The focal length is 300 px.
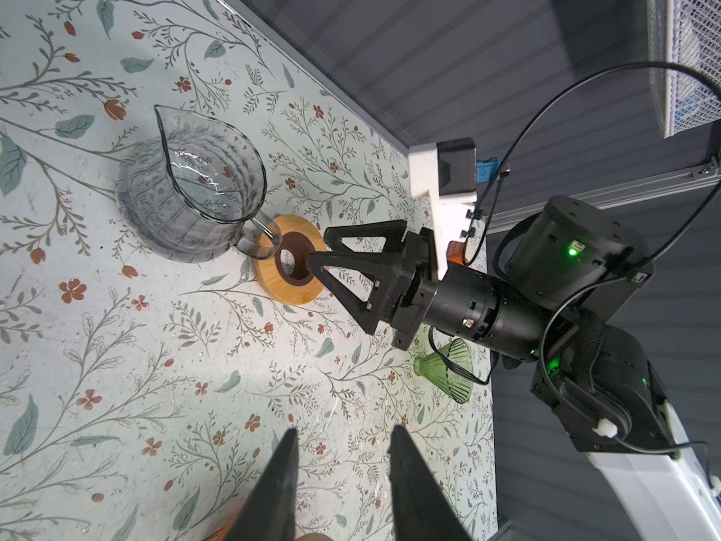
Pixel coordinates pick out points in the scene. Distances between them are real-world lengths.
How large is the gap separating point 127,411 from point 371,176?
0.43 metres

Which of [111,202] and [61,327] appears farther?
[111,202]

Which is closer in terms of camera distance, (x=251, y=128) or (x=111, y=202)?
(x=111, y=202)

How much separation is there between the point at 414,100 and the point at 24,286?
1.811ft

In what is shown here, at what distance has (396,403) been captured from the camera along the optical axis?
497 millimetres

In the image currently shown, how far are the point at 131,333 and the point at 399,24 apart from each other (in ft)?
1.53

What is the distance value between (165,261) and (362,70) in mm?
403

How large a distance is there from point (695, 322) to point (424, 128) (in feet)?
2.09

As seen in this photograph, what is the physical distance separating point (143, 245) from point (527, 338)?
33.4cm

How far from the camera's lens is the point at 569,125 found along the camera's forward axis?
0.57 metres

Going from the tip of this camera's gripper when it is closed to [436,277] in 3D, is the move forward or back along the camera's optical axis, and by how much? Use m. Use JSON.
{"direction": "forward", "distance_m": 0.132}

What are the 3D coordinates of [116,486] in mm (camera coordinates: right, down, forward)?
(-193, 159, 228)

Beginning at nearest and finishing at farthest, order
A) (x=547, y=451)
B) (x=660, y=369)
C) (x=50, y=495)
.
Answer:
(x=50, y=495) < (x=660, y=369) < (x=547, y=451)

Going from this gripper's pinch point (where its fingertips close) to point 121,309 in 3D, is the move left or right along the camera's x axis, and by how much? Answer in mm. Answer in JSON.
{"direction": "left", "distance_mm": 194}

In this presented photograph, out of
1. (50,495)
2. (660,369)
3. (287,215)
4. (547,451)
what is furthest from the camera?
(547,451)

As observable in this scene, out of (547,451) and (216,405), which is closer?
(216,405)

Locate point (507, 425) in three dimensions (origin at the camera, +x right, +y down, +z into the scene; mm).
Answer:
(379, 376, 813)

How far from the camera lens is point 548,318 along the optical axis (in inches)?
9.73

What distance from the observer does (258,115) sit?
0.36 m

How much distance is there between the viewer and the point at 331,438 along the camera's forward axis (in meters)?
0.39

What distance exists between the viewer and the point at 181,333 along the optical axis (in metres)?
0.28

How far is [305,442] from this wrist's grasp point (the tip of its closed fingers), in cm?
31.0

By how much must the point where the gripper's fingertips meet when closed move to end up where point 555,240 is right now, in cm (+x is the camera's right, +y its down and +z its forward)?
(13.5, -7.0, 11.6)

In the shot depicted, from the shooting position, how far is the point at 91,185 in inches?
9.35

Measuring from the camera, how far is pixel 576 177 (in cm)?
72.5

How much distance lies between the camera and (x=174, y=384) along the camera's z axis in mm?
266

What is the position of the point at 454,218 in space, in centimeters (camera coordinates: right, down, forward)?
(6.7, -3.5, 22.3)
